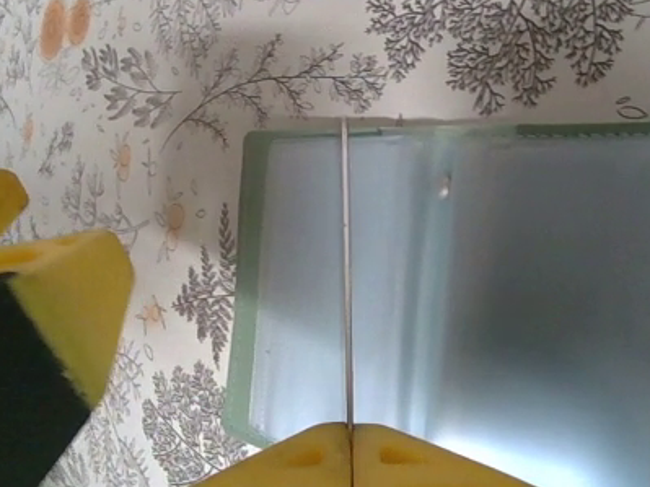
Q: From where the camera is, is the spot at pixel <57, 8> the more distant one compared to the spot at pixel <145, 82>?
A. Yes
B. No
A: A. Yes
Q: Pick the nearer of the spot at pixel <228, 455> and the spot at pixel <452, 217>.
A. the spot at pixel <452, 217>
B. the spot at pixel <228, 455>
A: A. the spot at pixel <452, 217>
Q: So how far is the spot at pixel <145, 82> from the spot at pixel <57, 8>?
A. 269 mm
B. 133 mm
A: B. 133 mm
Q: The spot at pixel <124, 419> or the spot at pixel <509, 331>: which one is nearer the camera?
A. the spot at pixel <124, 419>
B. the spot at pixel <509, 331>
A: B. the spot at pixel <509, 331>
